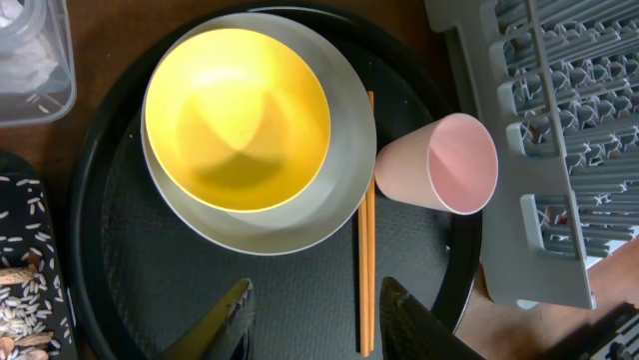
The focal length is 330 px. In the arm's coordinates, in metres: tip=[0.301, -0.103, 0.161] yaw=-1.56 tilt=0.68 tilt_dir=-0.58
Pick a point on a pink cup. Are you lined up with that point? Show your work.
Pink cup: pixel (451, 180)
Going straight down, the gripper lands at: (229, 244)
Gap right in the image ≈ 0.182 m
Gap up in the image ≈ 0.053 m
Image right, in the arm's axes = (cos(yaw), sin(yaw)) = (cos(-1.56), sin(-1.56)) = (0.011, -1.000)
Image up, in the arm's axes = (-sin(yaw), cos(yaw)) = (1.000, 0.011)
Move = gap right × image right + gap up × image up = 0.182 × (0.011, -1.000) + 0.053 × (1.000, 0.011) = (0.055, -0.181) m
Goal = tip + move = (0.301, -0.103) + (0.055, -0.181) = (0.356, -0.284) m
Distance to move = √(0.055² + (-0.181)²) = 0.189 m
Lined up (within 0.02 m)? 0.189 ≥ 0.02, so no
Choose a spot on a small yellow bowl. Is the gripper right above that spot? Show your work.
Small yellow bowl: pixel (238, 118)
Going straight down, the gripper lands at: (229, 244)
Gap right in the image ≈ 0.005 m
Gap up in the image ≈ 0.098 m
Image right, in the arm's axes = (cos(yaw), sin(yaw)) = (cos(-1.56), sin(-1.56)) = (0.011, -1.000)
Image up, in the arm's axes = (-sin(yaw), cos(yaw)) = (1.000, 0.011)
Move = gap right × image right + gap up × image up = 0.005 × (0.011, -1.000) + 0.098 × (1.000, 0.011) = (0.098, -0.004) m
Goal = tip + move = (0.301, -0.103) + (0.098, -0.004) = (0.399, -0.107) m
Distance to move = √(0.098² + (-0.004)²) = 0.098 m
Lined up (within 0.02 m)? 0.098 ≥ 0.02, so no
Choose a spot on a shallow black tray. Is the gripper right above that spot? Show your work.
Shallow black tray: pixel (154, 274)
Going straight down, the gripper lands at: (229, 244)
Gap right in the image ≈ -0.049 m
Gap up in the image ≈ -0.021 m
Image right, in the arm's axes = (cos(yaw), sin(yaw)) = (cos(-1.56), sin(-1.56)) = (0.011, -1.000)
Image up, in the arm's axes = (-sin(yaw), cos(yaw)) = (1.000, 0.011)
Move = gap right × image right + gap up × image up = -0.049 × (0.011, -1.000) + (-0.021) × (1.000, 0.011) = (-0.022, 0.049) m
Goal = tip + move = (0.301, -0.103) + (-0.022, 0.049) = (0.279, -0.054) m
Distance to move = √((-0.022)² + 0.049²) = 0.054 m
Lined up (within 0.02 m)? 0.054 ≥ 0.02, so no
